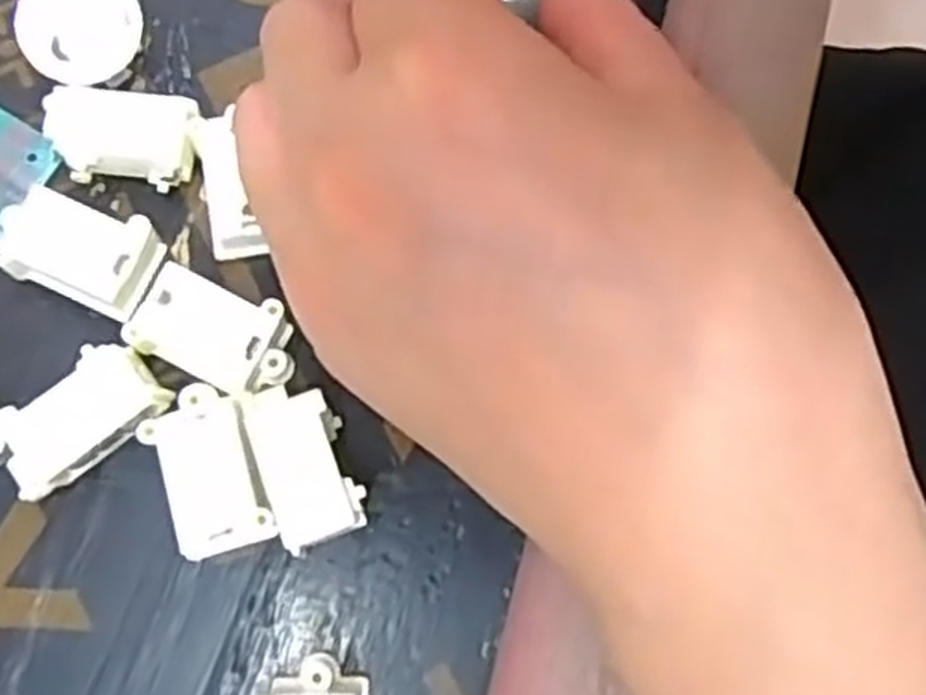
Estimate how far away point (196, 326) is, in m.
0.181
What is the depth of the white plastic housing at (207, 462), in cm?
18.1
